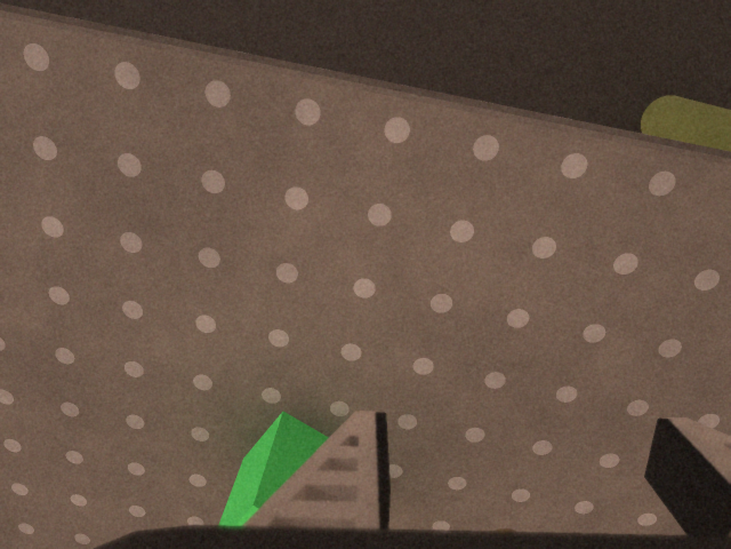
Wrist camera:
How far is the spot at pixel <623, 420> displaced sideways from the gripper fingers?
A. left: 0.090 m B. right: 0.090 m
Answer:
B.
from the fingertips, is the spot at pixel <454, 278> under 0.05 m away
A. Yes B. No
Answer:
B.
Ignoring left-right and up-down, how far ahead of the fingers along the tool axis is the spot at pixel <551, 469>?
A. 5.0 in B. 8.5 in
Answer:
A.
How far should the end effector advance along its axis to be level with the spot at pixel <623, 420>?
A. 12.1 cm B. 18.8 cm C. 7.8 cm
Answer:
A.
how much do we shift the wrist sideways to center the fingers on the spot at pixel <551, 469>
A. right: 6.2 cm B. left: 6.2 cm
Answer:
A.
